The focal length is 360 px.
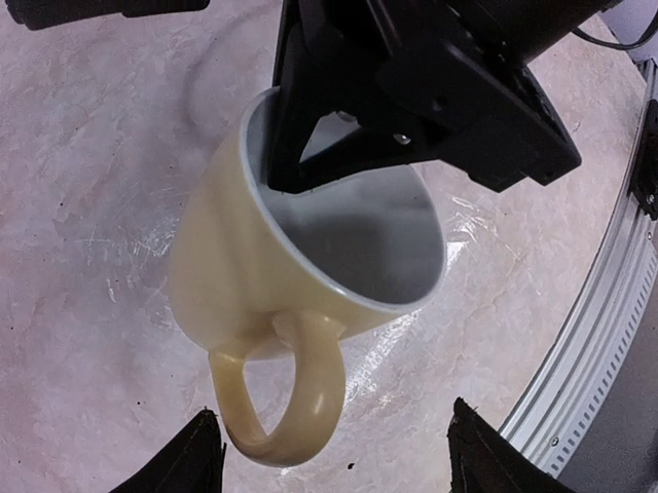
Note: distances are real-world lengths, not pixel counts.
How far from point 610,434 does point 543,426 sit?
0.15 m

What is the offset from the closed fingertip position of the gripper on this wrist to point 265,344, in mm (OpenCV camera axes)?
(-22, -19, 20)

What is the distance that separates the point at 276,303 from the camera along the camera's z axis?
0.317 ft

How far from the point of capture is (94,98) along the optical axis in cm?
21.5

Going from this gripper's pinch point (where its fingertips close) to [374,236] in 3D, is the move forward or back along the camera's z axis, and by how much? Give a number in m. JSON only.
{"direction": "forward", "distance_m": 0.052}

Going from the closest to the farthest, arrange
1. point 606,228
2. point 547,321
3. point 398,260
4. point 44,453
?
point 398,260, point 44,453, point 547,321, point 606,228

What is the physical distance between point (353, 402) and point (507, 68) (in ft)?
0.77

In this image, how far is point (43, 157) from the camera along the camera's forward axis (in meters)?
0.20

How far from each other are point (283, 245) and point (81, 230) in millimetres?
204

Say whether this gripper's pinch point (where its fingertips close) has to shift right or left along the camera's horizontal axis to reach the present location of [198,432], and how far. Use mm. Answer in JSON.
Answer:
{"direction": "left", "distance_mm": 33}

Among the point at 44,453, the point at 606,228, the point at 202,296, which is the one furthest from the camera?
the point at 606,228

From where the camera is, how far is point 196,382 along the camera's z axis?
22.4 centimetres

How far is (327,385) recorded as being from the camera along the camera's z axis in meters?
0.08

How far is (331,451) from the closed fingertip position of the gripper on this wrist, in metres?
0.18

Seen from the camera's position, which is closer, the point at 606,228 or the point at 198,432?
the point at 198,432

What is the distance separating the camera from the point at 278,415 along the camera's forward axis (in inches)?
9.22

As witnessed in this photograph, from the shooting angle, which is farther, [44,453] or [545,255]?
[545,255]

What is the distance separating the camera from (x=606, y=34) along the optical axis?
0.35m

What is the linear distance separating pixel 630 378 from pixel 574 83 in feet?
1.19

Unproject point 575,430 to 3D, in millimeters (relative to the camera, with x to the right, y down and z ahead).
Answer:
(265, 199, 295)

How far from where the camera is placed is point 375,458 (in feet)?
0.81

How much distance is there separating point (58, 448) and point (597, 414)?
0.53 m

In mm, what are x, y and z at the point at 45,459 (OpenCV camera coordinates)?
(-226, 169, 190)

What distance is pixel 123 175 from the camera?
0.22 meters

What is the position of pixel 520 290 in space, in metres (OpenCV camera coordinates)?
(0.165, 0.037, 0.284)

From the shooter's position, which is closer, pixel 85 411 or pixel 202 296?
pixel 202 296

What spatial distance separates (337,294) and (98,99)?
0.25m
